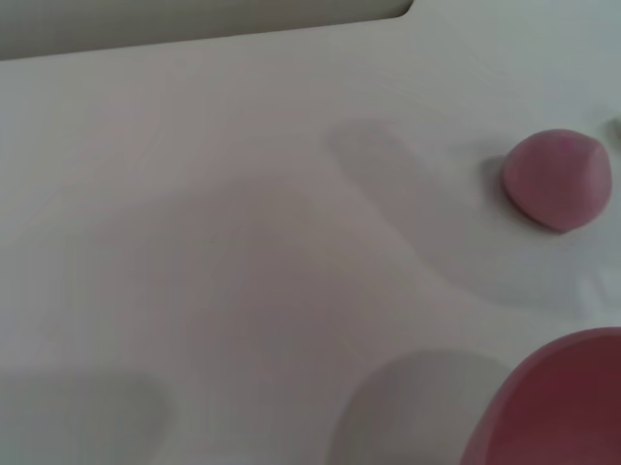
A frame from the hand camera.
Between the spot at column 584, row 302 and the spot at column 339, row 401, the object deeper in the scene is the spot at column 584, row 302.
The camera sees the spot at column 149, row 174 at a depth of 11 inches.
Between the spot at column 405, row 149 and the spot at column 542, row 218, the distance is 4 inches.
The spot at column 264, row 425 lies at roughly 9 inches from the camera.
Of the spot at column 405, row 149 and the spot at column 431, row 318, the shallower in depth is the spot at column 431, row 318.
